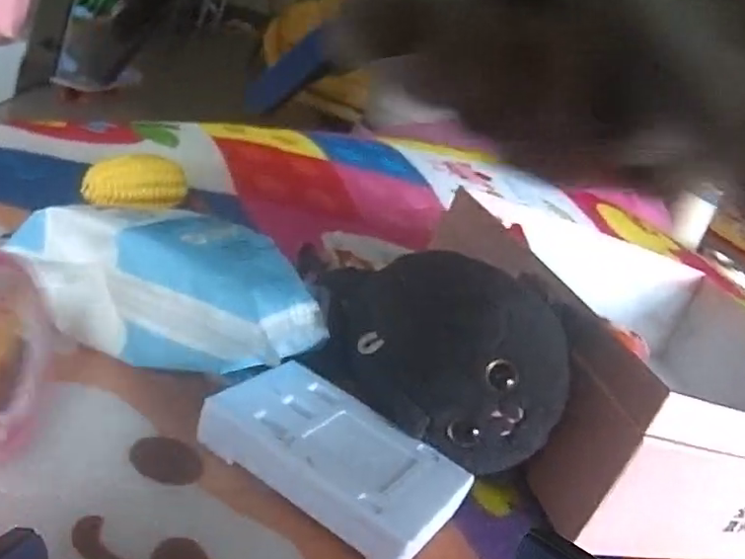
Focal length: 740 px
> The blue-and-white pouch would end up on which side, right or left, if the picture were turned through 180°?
right
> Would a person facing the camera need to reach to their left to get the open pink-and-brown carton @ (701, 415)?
yes
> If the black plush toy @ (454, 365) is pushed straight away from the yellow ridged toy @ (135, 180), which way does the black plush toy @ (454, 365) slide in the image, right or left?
right
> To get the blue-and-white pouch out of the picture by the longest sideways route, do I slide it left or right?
right
